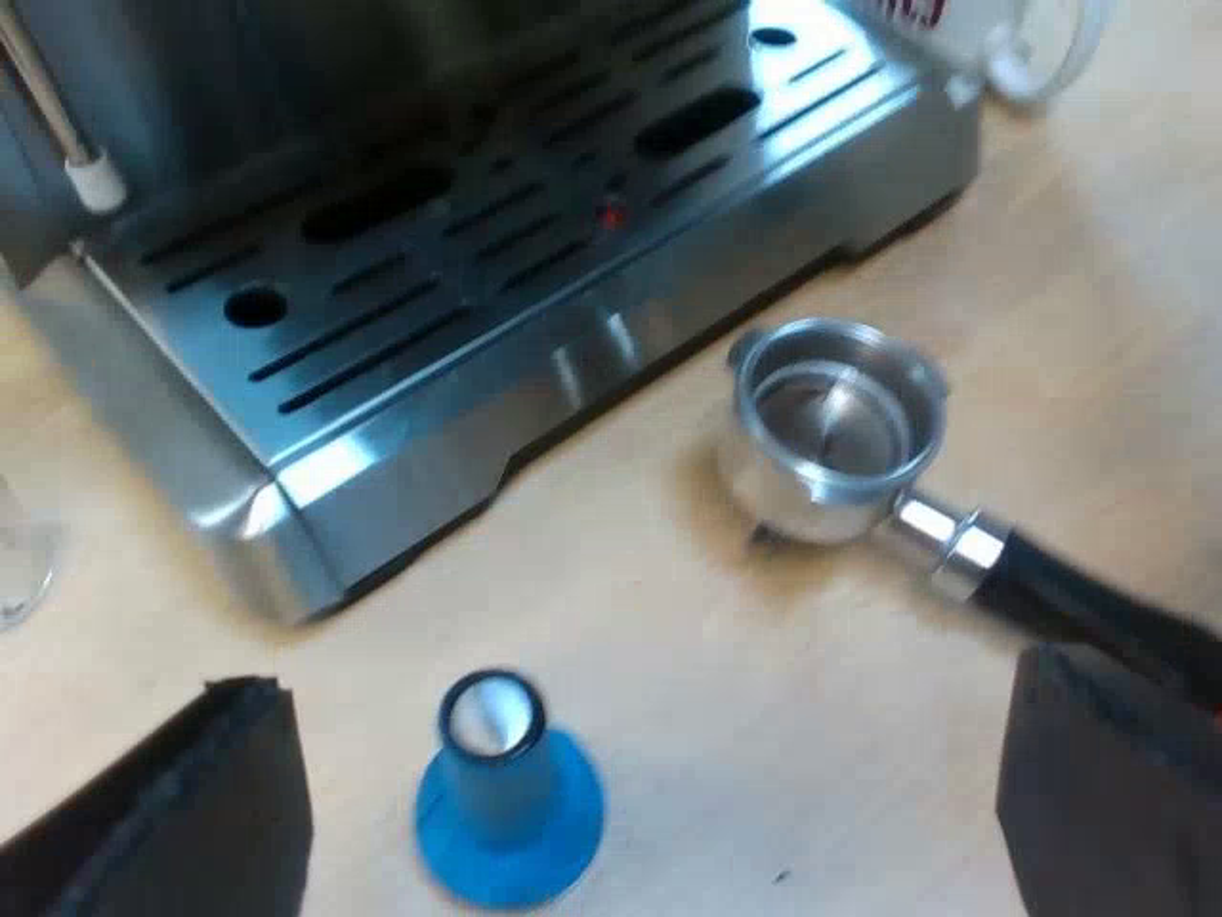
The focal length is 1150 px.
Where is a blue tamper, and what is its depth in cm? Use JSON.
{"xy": [505, 791], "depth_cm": 26.4}
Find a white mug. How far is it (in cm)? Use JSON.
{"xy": [1012, 48], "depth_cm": 49.8}
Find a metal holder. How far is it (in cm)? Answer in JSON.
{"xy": [835, 423], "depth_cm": 34.3}
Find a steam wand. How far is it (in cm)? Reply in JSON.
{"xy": [58, 134], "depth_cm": 32.3}
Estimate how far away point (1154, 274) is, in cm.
44.9
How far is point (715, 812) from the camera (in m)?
0.318
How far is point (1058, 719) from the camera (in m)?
0.107
